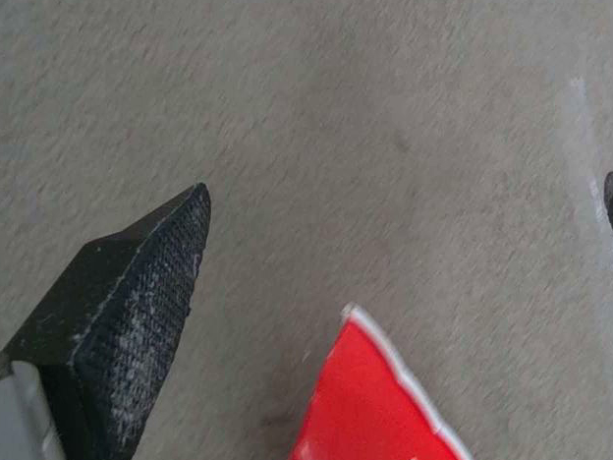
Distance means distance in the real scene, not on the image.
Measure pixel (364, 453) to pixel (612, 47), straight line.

About 33.8 cm, straight-line.

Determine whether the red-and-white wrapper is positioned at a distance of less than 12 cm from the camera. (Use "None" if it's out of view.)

no

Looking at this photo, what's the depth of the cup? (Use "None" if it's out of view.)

None

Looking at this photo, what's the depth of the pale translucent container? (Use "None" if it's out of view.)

None

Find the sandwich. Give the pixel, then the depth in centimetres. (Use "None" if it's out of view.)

None

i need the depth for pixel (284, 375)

The depth is 24.7 cm.

